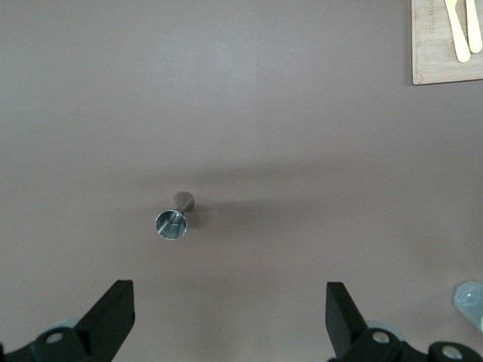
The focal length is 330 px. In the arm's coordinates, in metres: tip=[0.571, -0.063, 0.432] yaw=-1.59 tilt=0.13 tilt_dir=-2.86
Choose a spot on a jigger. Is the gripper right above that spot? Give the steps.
Jigger: at (171, 224)
Going straight down, the gripper lands at: (237, 147)
Gap right in the picture: about -0.106 m
Gap up in the picture: about -0.103 m
Picture right, in the arm's axes = (cos(yaw), sin(yaw)) = (cos(-1.59), sin(-1.59)) = (-0.019, -1.000)
Picture up, in the arm's axes = (-sin(yaw), cos(yaw)) = (1.000, -0.019)
Move = gap right * picture right + gap up * picture up = -0.106 * (-0.019, -1.000) + (-0.103) * (1.000, -0.019) = (-0.101, 0.108) m
Target = tip + move = (0.571, -0.063) + (-0.101, 0.108) = (0.470, 0.045) m
Length of the move = sqrt((-0.101)^2 + 0.108^2) = 0.148 m
Lined up (within 0.02 m)? 0.148 >= 0.02, so no
